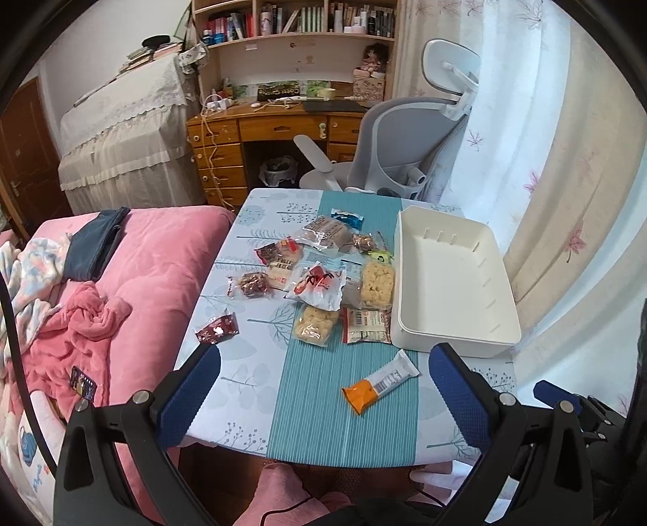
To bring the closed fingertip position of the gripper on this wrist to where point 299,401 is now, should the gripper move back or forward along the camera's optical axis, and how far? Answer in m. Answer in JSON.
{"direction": "forward", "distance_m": 0.226}

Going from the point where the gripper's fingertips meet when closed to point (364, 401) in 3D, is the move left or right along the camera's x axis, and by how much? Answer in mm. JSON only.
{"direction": "right", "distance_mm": 64}

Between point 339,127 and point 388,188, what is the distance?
1.932ft

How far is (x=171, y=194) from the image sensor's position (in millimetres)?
1366

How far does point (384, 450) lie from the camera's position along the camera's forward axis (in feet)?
1.000

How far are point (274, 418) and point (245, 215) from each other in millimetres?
500

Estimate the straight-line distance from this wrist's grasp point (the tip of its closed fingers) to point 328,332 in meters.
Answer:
0.288

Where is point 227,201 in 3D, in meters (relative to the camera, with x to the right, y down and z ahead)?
(-0.645, -0.493, 1.551)

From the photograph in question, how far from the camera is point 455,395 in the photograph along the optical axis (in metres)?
0.082

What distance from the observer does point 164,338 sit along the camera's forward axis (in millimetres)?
560

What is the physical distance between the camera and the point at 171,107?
1041 mm

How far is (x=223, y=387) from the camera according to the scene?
0.363 meters

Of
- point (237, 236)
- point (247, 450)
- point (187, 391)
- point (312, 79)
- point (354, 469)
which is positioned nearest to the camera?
point (187, 391)

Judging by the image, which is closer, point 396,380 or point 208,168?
point 396,380

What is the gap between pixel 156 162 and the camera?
1.174 metres

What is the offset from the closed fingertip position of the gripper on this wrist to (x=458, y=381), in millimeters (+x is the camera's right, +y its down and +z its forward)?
(54, 8, -49)

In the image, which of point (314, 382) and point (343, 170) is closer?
point (314, 382)

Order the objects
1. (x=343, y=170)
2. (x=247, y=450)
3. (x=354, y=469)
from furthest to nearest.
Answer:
(x=343, y=170)
(x=354, y=469)
(x=247, y=450)

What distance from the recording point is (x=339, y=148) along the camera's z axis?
48.42 inches

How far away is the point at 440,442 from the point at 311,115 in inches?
53.45

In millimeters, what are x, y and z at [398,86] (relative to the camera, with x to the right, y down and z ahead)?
(373, -927, 933)

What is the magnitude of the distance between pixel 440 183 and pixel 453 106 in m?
0.444

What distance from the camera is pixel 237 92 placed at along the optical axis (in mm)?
1362

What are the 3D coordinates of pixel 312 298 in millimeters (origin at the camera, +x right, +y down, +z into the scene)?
(-16, 38, 395)

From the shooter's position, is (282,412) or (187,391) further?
(282,412)

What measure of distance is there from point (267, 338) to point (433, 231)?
0.448 metres

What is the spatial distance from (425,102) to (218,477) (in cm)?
146.5
